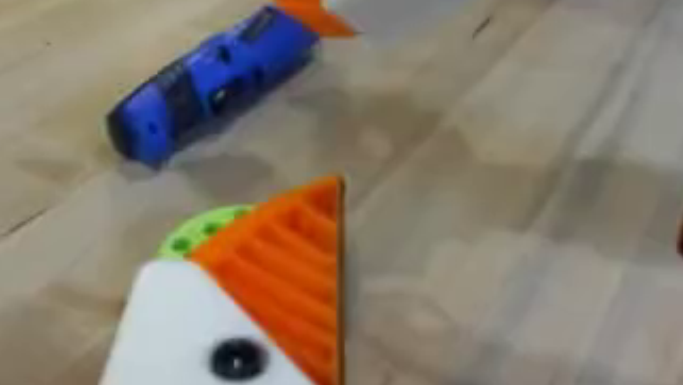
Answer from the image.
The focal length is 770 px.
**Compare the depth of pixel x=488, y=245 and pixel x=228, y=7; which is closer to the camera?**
Pixel x=488, y=245

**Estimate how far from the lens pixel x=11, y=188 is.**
0.439 metres

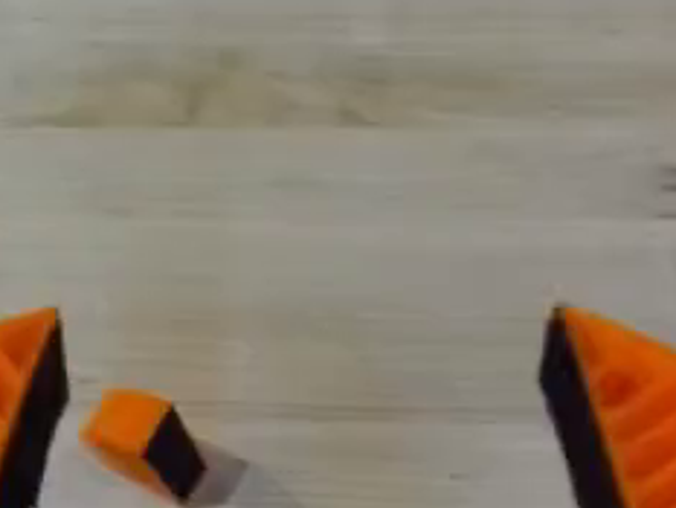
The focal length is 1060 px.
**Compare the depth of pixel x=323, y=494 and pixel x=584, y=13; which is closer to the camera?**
Pixel x=323, y=494

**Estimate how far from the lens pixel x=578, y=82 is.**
0.493 metres

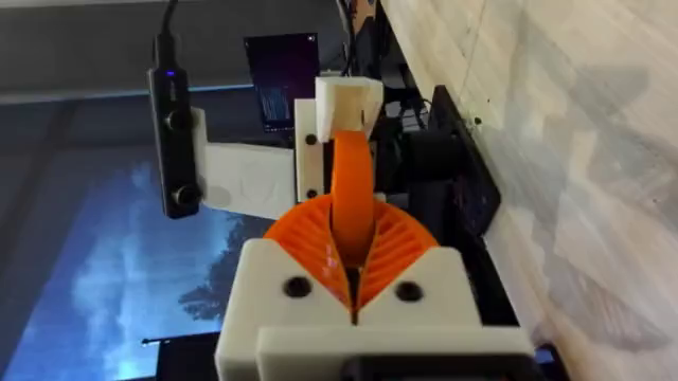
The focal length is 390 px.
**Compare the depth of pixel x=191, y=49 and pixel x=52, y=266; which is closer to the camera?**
Pixel x=52, y=266

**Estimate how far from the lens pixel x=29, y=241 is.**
2.534 metres

